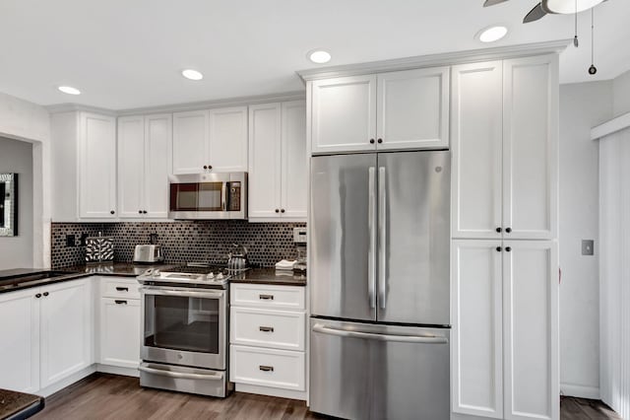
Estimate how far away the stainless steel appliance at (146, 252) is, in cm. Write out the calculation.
Opposite edges: (133, 253), (163, 253)
Real size ≈ 31.0 cm
Apparent size = 163 - 133 = 30 px
Focal length ≈ 320 px
Distance from the camera = focal length · real size / apparent size = 320 · 31.0 / 30 = 330.7 cm
